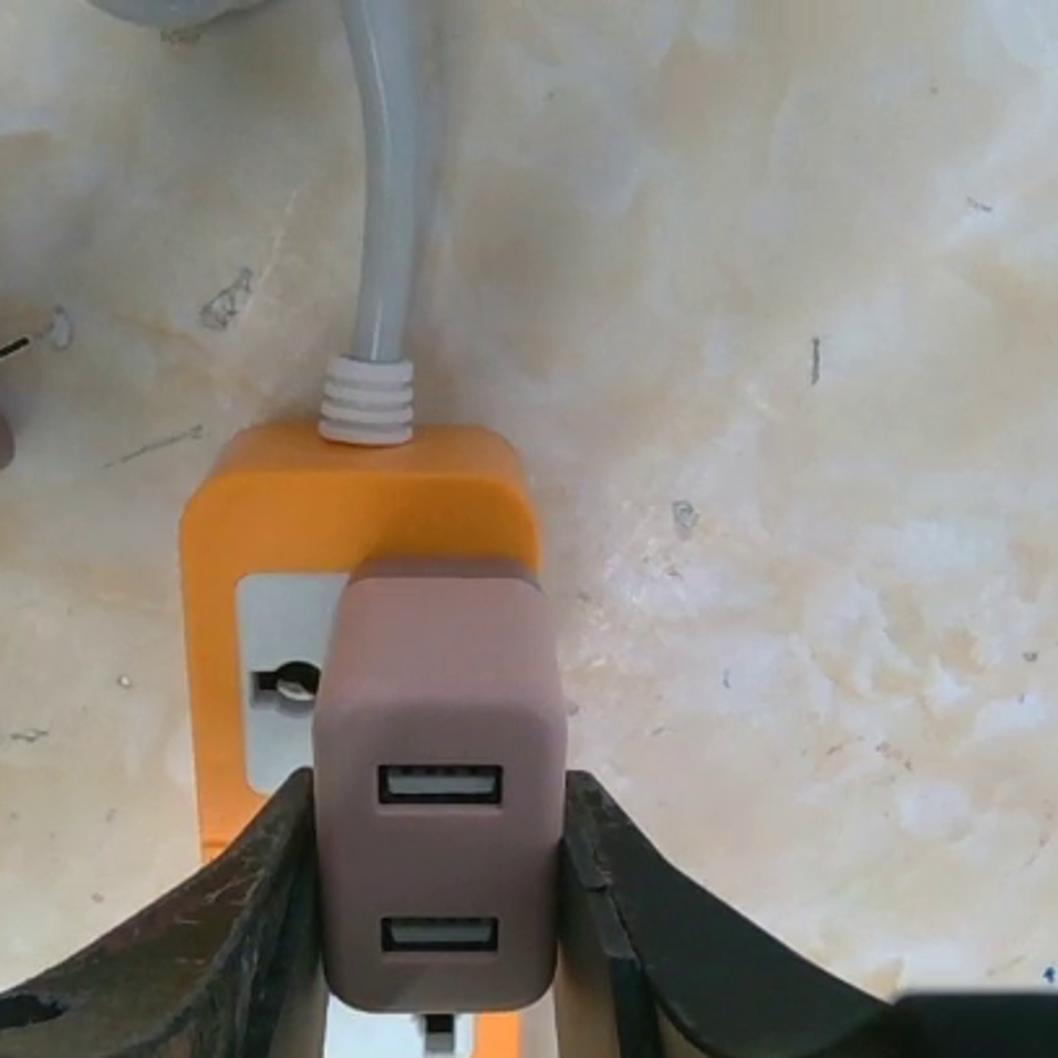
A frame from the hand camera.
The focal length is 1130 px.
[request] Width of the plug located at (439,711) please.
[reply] 2.5 cm.
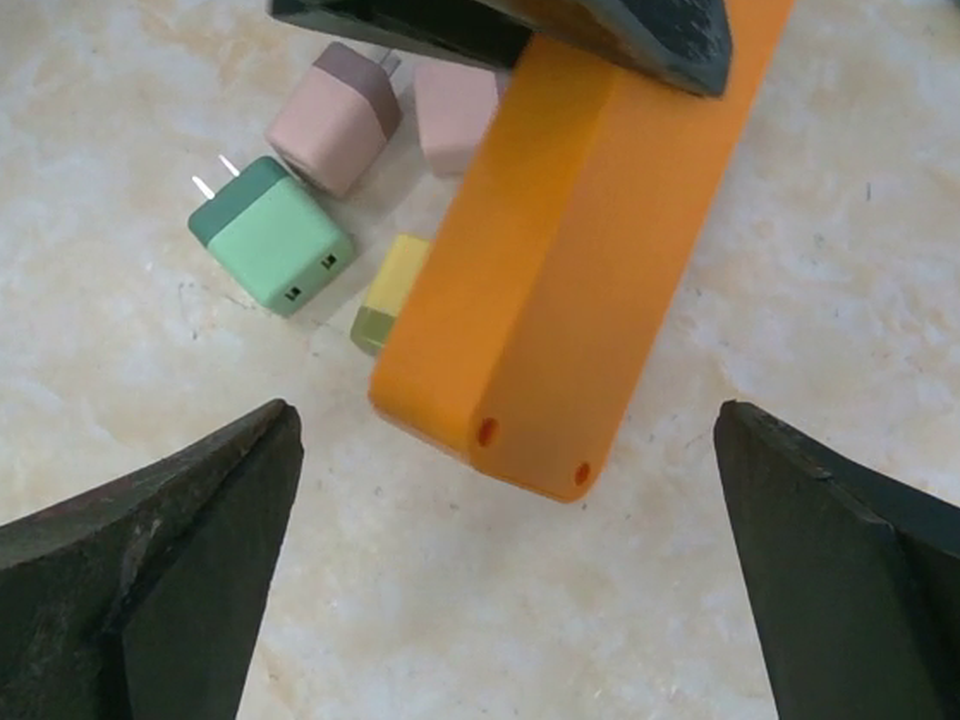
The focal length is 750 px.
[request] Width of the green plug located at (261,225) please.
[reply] 5.0 cm.
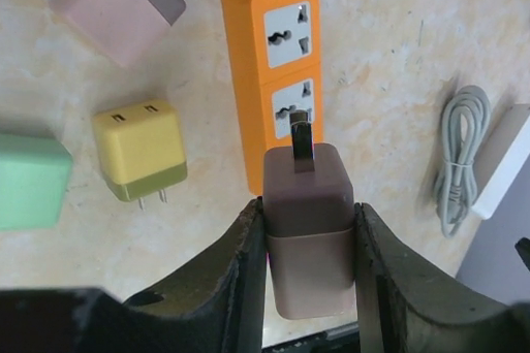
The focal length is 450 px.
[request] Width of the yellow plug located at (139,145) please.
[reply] 4.2 cm.
